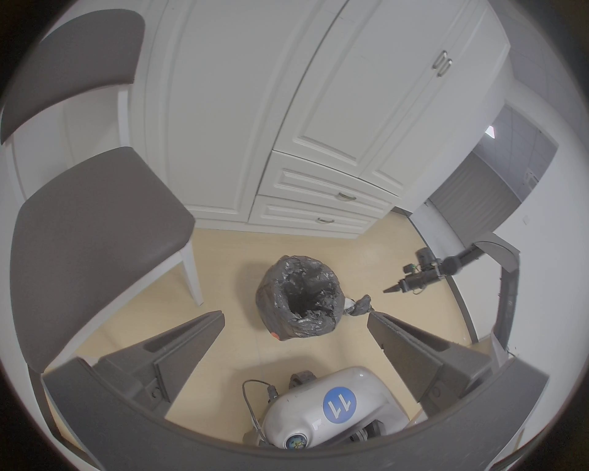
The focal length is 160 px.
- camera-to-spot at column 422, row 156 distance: 0.596 m.
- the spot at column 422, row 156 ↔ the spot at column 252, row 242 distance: 0.958 m.
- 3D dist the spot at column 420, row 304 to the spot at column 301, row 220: 1.196 m.
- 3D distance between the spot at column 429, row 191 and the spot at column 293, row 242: 2.195 m.
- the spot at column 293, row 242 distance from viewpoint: 0.880 m.
